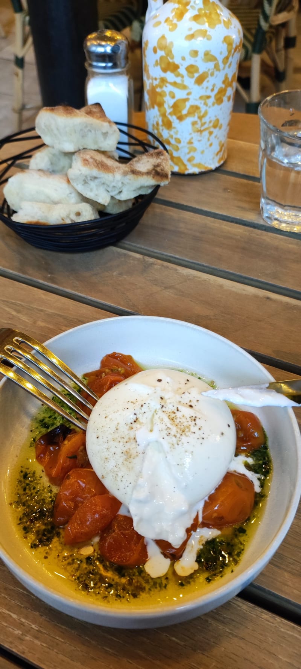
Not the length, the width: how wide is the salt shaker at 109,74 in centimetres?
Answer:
Somewhere near 4.1 cm.
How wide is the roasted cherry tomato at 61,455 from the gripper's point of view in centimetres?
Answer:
That'd be about 2.7 cm.
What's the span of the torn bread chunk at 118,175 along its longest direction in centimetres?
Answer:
It's 8.2 cm long.
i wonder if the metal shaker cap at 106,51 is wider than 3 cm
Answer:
Yes.
